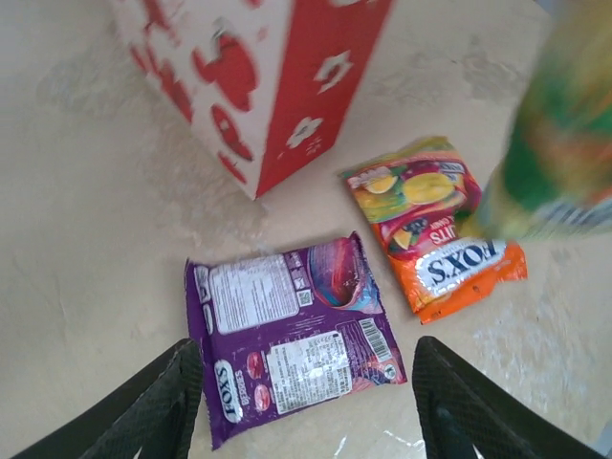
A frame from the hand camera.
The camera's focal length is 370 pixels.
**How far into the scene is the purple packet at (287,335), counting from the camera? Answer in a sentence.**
From the viewpoint of this photo, the purple packet at (287,335) is 0.277 m away.

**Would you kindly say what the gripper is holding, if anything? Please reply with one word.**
Nothing

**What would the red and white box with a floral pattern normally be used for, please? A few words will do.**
Holding or packaging things

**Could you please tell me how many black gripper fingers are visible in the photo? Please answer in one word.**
Two

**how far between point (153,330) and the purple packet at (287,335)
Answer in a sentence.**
The Euclidean distance from point (153,330) to the purple packet at (287,335) measures 0.108 m.

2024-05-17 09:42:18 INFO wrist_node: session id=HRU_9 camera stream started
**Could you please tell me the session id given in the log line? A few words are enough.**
The id is HRU_9

